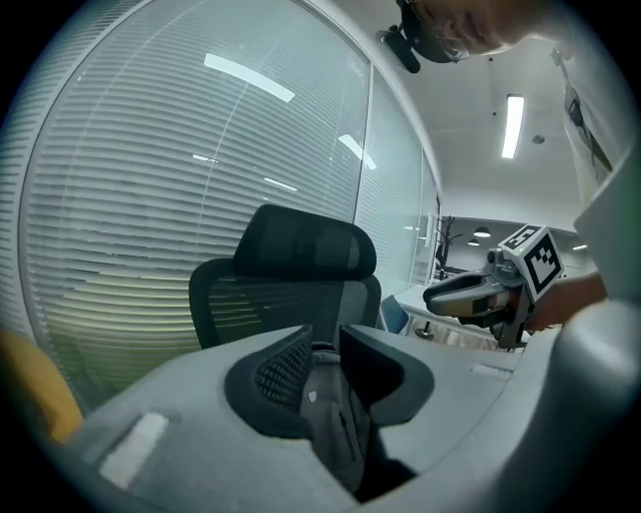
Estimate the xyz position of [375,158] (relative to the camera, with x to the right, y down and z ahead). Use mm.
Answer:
(290, -518, 707)

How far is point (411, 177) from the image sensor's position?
3.676 ft

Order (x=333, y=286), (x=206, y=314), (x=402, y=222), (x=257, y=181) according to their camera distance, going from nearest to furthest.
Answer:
(x=206, y=314), (x=257, y=181), (x=333, y=286), (x=402, y=222)

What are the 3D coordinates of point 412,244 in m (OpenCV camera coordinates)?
(0.874, -0.098, 1.322)

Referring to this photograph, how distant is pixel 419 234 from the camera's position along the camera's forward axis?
1.463 metres

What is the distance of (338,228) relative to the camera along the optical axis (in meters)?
0.423

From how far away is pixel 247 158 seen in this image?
1.112ft

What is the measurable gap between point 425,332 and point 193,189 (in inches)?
102.86

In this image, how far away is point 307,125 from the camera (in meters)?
0.432

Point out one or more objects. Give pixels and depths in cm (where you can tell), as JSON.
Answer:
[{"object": "bag", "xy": [336, 426]}, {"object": "chair", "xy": [301, 245], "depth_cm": 35.6}]

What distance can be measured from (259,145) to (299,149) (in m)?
0.137

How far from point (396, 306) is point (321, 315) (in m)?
0.677

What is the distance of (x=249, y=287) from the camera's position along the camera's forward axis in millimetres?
327

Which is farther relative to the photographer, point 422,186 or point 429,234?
point 429,234

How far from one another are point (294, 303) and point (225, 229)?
26.5 cm

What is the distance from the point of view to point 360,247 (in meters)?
0.415

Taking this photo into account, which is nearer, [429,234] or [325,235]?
[325,235]

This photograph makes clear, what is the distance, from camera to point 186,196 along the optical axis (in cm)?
26.4
